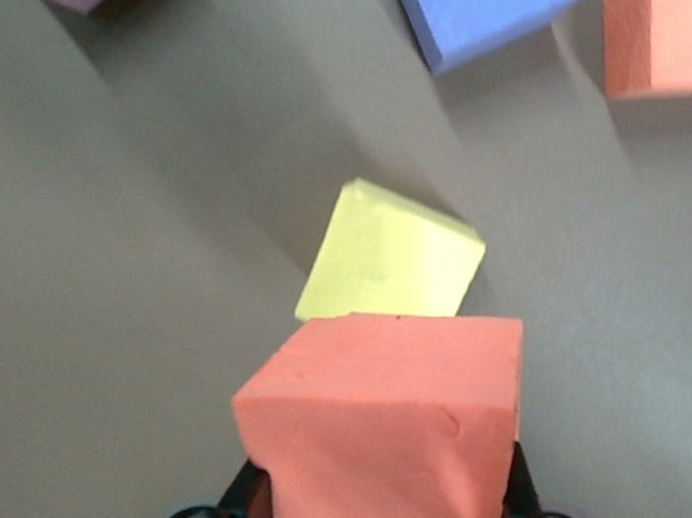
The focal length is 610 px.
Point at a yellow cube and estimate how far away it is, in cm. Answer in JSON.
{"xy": [394, 255], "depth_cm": 25.1}
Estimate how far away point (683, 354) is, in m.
0.326
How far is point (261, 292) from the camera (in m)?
0.314
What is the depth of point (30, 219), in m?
0.303
